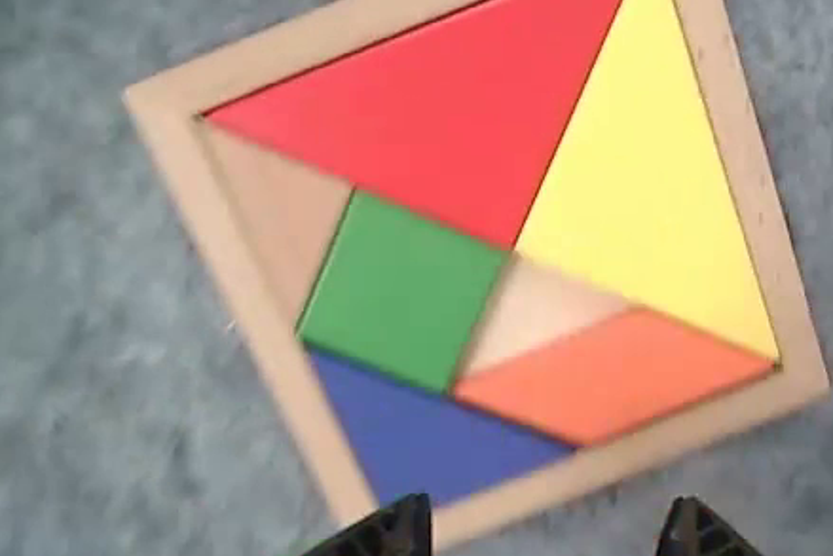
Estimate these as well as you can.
To grasp the green square, what opening width is needed? Answer in mm. Leave out the unit.
Answer: 38
Report the depth value at the dark-blue triangle at (416,433). Answer in mm. Leave out the unit.
Answer: 206
Say how far the dark-blue triangle at (416,433) is from the green square at (405,295). Answer in mm. Leave out the unit.
Answer: 33
Q: distance between the orange parallelogram at (613,374) and the large red triangle at (435,92)? Answer in mm. Leave out the unit.
Answer: 79
